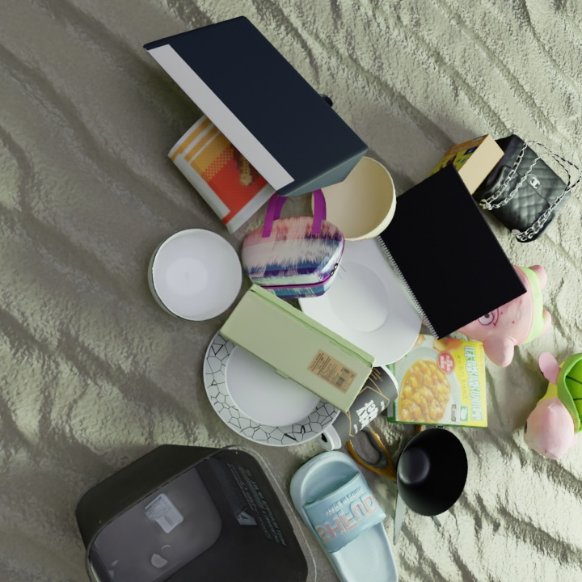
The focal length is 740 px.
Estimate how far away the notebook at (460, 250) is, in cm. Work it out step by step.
Edge pixels: (408, 190), (482, 316)
Real span ≈ 20.8 cm
Span in the image = √((482 - 408)² + (316 - 190)²) = 146 px
Depth = focal length · real span / span in the image = 740 · 20.8 / 146 = 105.4 cm
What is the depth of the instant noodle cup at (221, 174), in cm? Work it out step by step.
Edge pixels: (182, 135), (254, 213)
Real span ≈ 13.3 cm
Span in the image = √((254 - 182)² + (213 - 135)²) = 106 px
Depth = focal length · real span / span in the image = 740 · 13.3 / 106 = 92.8 cm
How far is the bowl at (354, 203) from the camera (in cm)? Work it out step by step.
Edge pixels: (328, 221), (390, 173)
Real span ≈ 10.8 cm
Span in the image = √((390 - 328)² + (221 - 173)²) = 78 px
Depth = focal length · real span / span in the image = 740 · 10.8 / 78 = 102.5 cm
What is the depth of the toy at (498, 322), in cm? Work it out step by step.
Edge pixels: (546, 278), (484, 350)
Real span ≈ 14.6 cm
Span in the image = √((546 - 484)² + (350 - 278)²) = 95 px
Depth = focal length · real span / span in the image = 740 · 14.6 / 95 = 113.7 cm
